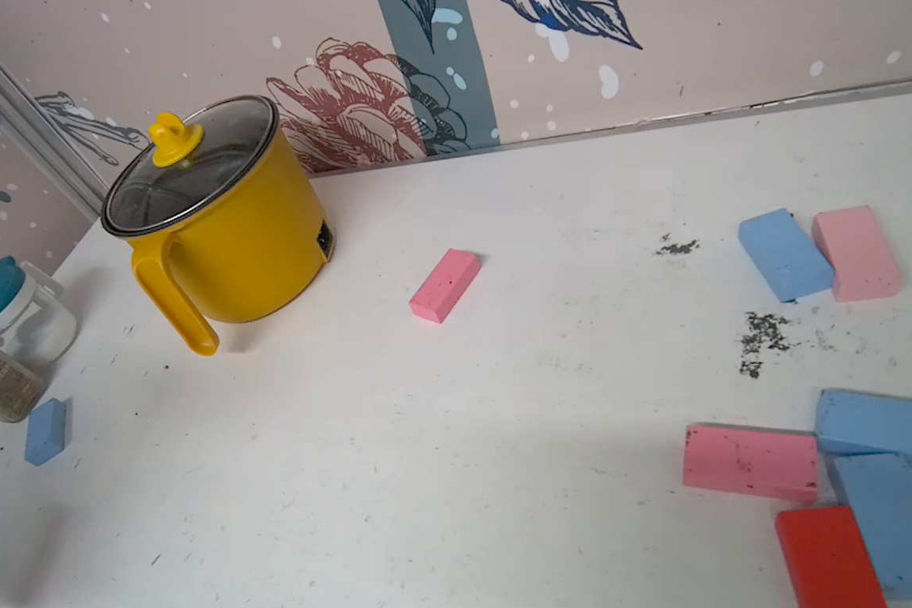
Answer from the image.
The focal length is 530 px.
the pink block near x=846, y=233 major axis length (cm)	6
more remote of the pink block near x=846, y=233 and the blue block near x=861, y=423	pink block
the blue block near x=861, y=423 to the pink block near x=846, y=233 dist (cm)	13
